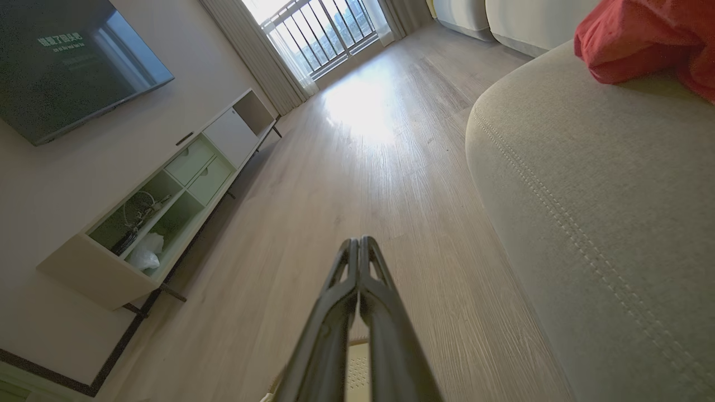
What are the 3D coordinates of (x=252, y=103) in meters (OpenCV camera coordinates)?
(-0.911, -0.865, 2.414)

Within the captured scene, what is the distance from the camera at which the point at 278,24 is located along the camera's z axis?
3227mm

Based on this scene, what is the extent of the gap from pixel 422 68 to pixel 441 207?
4.712 feet

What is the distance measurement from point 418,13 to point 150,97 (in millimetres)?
2812

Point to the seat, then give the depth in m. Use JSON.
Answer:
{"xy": [604, 196], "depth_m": 0.197}

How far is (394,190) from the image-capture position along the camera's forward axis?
100.3 centimetres

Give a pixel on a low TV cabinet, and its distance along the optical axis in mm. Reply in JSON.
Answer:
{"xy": [167, 196], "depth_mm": 1466}

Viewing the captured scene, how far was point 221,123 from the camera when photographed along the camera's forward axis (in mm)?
1902

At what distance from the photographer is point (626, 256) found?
0.549 ft

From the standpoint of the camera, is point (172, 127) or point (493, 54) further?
point (172, 127)

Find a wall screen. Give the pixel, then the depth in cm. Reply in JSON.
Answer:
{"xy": [67, 61], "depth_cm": 140.5}

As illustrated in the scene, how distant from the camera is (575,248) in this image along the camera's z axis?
7.80 inches

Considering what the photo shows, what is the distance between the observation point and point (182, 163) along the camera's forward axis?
1.509 metres

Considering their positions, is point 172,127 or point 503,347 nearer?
point 503,347

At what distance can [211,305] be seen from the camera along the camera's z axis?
1.131m

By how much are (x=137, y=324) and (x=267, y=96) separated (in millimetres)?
2884

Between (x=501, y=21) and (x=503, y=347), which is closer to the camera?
(x=503, y=347)

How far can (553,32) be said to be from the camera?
81.3 cm

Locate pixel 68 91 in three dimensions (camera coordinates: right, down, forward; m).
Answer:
(-1.483, -0.577, 1.360)

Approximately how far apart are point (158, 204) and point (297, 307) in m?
1.041
